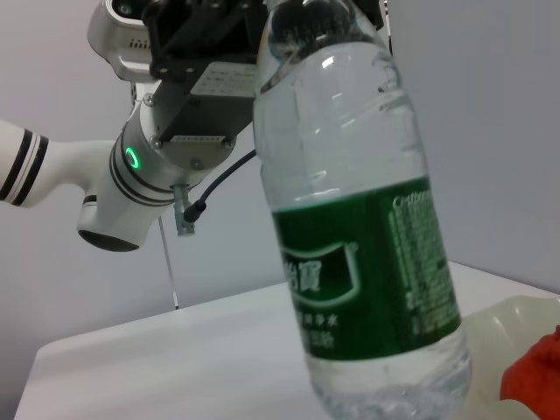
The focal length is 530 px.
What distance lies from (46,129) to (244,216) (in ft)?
1.004

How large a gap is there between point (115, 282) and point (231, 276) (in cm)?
17.2

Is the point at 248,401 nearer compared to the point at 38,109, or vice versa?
the point at 248,401

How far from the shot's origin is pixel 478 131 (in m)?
0.703

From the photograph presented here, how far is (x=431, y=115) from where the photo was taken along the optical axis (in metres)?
0.790

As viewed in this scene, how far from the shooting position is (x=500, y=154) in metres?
0.673

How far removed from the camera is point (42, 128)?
738 millimetres

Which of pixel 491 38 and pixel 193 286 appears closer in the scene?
pixel 491 38

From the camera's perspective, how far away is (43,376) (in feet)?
2.013

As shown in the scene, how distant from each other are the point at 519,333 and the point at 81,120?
61.5cm

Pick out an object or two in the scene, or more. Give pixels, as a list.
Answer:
- bottle (368,245)

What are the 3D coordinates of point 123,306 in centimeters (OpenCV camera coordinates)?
(-24.2, 14.3, 79.6)

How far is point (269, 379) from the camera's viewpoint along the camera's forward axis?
520 mm

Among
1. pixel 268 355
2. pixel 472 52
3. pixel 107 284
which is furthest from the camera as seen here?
pixel 107 284

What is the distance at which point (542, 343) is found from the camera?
36.7cm

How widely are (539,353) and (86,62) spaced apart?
0.665m

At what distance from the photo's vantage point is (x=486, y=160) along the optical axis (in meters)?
0.702

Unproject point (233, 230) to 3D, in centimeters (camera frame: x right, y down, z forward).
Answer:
(-8.3, 3.0, 82.9)
